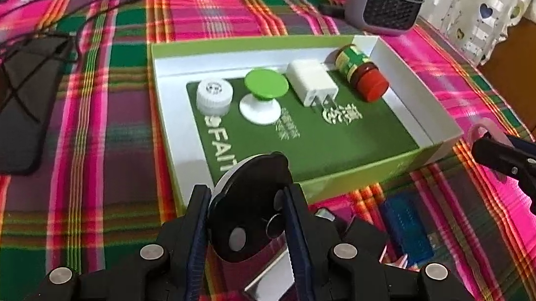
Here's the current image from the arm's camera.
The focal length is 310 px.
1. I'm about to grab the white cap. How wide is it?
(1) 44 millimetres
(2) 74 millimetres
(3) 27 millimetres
3
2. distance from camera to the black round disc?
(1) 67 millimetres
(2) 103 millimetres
2
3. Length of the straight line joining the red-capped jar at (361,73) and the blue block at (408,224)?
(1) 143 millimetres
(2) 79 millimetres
1
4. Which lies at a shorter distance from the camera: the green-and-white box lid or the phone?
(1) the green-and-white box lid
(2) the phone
2
